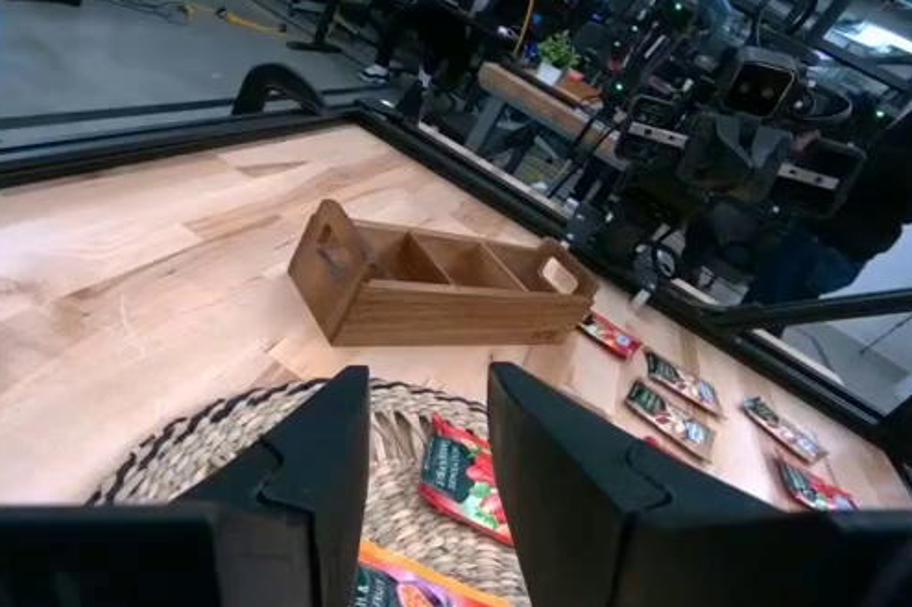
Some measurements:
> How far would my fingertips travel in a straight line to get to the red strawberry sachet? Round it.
I estimate 0.22 m.
